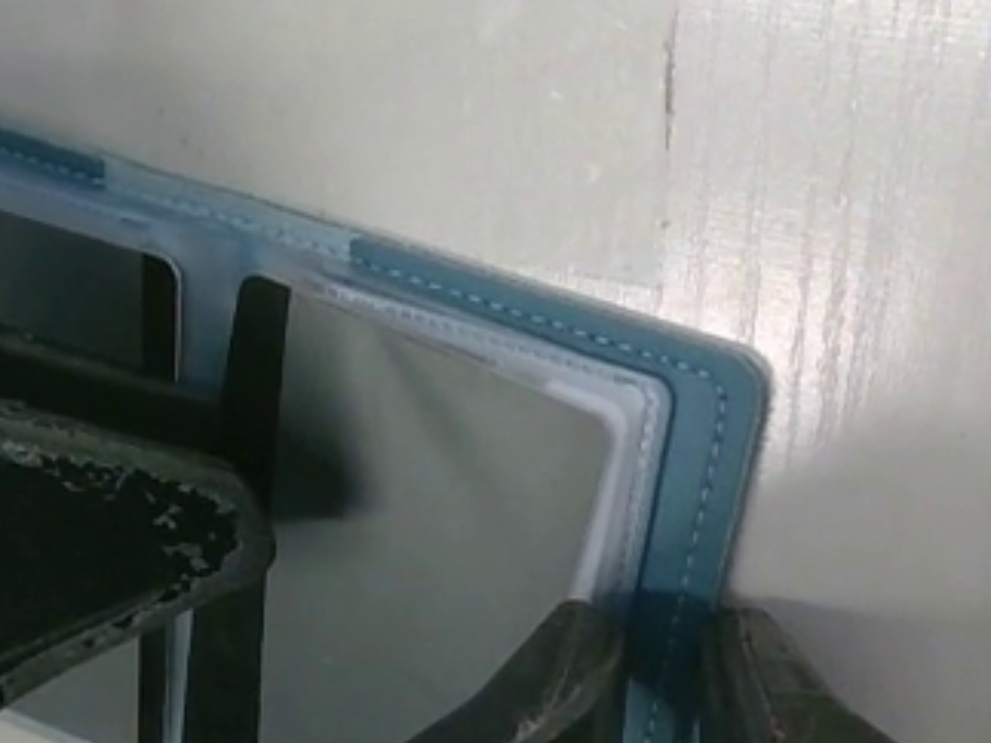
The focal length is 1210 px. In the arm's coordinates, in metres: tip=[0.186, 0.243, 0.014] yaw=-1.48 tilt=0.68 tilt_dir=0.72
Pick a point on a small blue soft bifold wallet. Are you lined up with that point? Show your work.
Small blue soft bifold wallet: pixel (507, 446)
Where the gripper would land if it went straight down: (659, 636)
Error right in the image ≈ -0.020 m
Error up in the image ≈ 0.023 m
Image right, in the arm's axes = (cos(yaw), sin(yaw)) = (cos(-1.48), sin(-1.48)) = (0.091, -0.996)
Image up, in the arm's axes = (-sin(yaw), cos(yaw)) = (0.996, 0.091)
Move = error right × image right + error up × image up = -0.020 × (0.091, -0.996) + 0.023 × (0.996, 0.091) = (0.021, 0.022) m
Goal = tip + move = (0.186, 0.243) + (0.021, 0.022) = (0.207, 0.265) m
Length of the move = √(0.021² + 0.022²) = 0.030 m
Lined up (within 0.02 m)? 0.030 ≥ 0.02, so no
